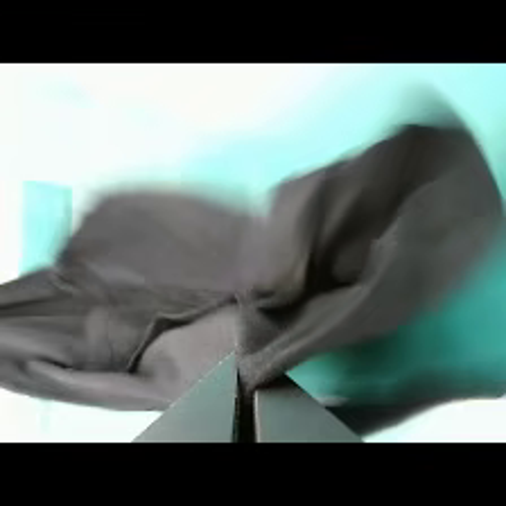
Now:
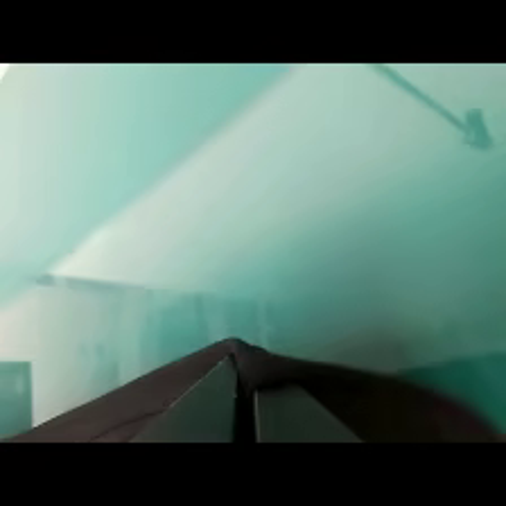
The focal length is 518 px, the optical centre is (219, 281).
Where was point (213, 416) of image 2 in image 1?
on the gripper
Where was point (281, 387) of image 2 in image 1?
on the gripper
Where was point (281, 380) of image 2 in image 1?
on the gripper
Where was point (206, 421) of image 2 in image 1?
on the gripper
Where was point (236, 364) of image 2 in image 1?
on the gripper
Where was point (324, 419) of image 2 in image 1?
on the gripper
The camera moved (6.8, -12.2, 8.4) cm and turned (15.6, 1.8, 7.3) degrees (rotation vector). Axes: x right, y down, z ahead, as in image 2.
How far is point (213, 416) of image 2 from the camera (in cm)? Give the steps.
In image 1: it moves with the camera, so can't triangulate
Estimated depth ≈ 11.9 cm
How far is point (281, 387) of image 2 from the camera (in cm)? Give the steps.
In image 1: it moves with the camera, so can't triangulate
Estimated depth ≈ 13.5 cm
